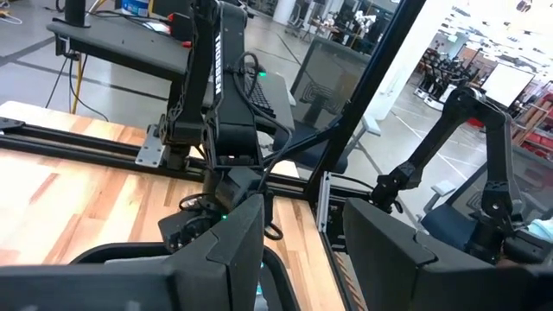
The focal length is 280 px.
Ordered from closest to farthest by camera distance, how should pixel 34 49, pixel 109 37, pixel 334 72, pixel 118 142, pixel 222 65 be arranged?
1. pixel 222 65
2. pixel 118 142
3. pixel 109 37
4. pixel 334 72
5. pixel 34 49

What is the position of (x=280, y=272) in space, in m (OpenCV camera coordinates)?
(0.003, 0.214, 0.522)

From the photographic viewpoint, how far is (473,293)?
0.144ft

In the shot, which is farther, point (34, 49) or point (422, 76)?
point (422, 76)

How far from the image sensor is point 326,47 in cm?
184.3

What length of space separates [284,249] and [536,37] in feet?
17.389

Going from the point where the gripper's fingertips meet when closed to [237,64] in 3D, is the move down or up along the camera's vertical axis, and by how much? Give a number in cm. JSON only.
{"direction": "up", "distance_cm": 15.6}

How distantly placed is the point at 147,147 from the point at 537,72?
5453 mm

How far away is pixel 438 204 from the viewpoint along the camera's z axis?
2.414 m

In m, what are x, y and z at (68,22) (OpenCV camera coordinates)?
(-0.616, -0.396, 0.810)

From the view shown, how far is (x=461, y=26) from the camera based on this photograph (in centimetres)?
444.8

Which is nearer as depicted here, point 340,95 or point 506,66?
point 340,95

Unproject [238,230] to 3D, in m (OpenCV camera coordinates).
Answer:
(-0.011, 0.019, 0.075)

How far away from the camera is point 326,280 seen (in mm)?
569

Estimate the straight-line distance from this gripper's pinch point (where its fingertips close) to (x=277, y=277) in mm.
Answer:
458

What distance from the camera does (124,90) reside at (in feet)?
8.513

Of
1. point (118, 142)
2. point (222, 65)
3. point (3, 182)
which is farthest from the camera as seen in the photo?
point (118, 142)

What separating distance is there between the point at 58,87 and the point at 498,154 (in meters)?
2.840

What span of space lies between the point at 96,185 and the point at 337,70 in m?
1.729

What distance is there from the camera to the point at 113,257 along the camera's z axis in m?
0.445

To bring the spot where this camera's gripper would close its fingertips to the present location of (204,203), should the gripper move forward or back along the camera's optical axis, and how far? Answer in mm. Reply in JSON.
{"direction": "forward", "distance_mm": 310}

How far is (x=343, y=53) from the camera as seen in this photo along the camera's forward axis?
1.904 meters

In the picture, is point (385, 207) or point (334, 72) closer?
point (385, 207)

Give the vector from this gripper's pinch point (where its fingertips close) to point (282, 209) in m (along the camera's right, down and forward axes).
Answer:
(-0.002, 0.109, 0.591)

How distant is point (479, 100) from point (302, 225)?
1.660 ft

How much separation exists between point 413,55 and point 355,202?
4221 mm

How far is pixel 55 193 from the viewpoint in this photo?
1.675 feet
